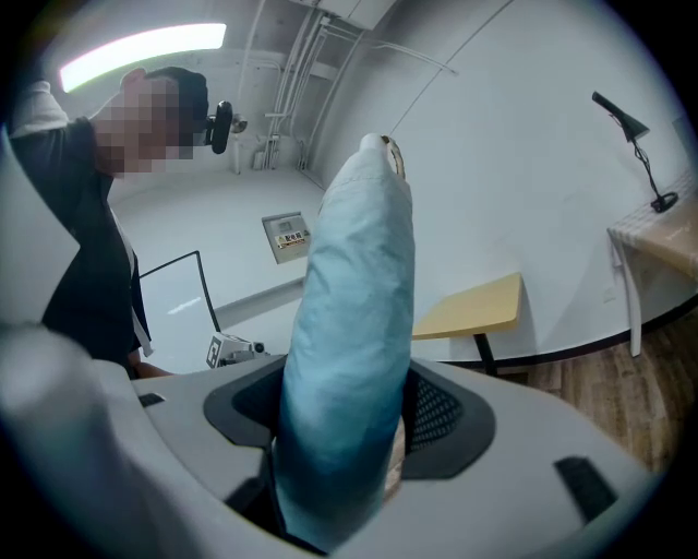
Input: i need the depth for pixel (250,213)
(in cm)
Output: Measured from the camera, pixel (250,213) is 151.2 centimeters away.
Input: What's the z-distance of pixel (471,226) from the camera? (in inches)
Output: In camera coordinates, pixel (471,226) has a depth of 37.3 inches.
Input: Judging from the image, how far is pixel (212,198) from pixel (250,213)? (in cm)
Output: Pixel (212,198) and pixel (250,213) are 50.1 centimeters apart.
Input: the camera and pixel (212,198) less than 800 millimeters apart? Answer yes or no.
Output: No
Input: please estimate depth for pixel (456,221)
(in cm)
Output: Pixel (456,221) lies at roughly 102.2 centimeters from the camera.
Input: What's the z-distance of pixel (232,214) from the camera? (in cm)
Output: The depth of pixel (232,214) is 142.4 centimeters.
